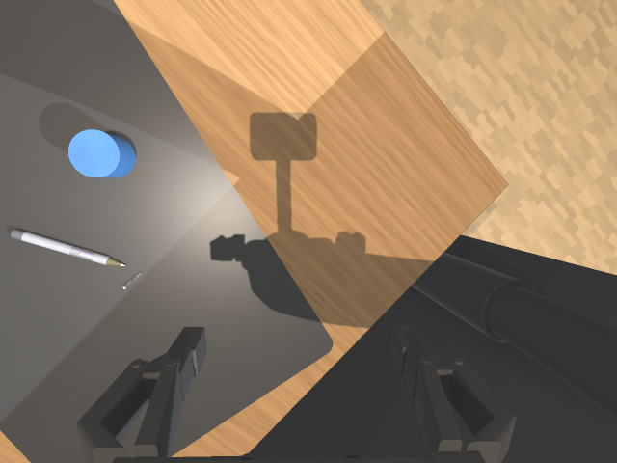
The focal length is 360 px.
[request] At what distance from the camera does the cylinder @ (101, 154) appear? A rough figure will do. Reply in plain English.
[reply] Roughly 35cm.
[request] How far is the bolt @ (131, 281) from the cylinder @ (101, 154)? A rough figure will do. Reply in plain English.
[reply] They're about 15cm apart.
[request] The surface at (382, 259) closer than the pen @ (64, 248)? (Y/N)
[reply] N
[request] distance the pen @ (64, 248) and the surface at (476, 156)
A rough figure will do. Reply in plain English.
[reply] Just about 51cm.
